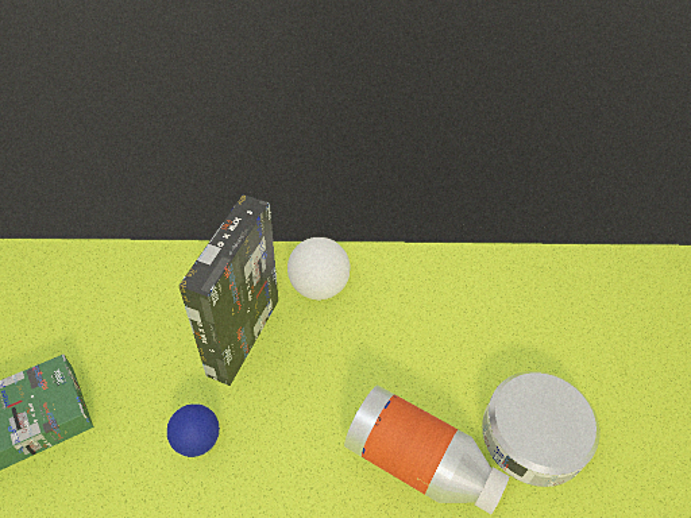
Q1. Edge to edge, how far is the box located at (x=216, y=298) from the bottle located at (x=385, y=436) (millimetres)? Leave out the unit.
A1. 112

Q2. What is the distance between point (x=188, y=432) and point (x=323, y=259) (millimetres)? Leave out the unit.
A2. 179

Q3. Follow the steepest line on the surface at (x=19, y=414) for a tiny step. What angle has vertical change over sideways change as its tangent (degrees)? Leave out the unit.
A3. 0

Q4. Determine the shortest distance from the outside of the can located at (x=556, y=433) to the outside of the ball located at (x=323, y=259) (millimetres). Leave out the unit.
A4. 158

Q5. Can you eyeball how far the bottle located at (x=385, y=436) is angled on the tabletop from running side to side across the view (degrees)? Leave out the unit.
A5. 31

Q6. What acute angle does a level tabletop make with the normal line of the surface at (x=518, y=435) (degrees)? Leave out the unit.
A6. 90

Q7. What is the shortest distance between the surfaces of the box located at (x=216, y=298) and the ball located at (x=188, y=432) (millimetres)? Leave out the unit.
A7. 31

